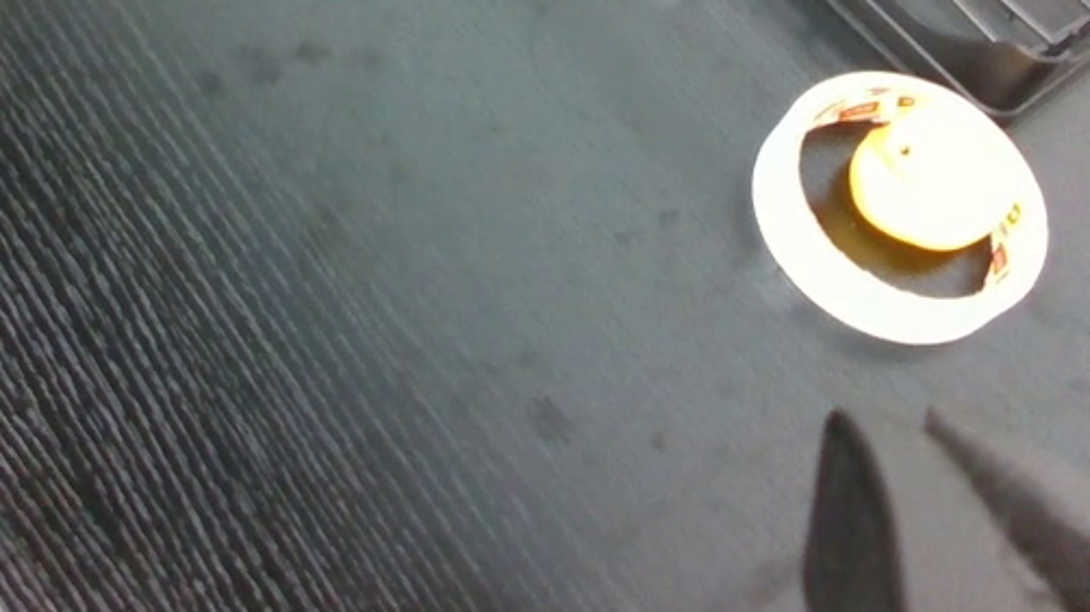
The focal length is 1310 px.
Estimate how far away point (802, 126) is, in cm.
44.0
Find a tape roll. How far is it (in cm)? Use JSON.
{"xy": [919, 207], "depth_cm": 43.1}
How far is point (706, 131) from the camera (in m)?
0.455
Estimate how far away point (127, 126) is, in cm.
41.5
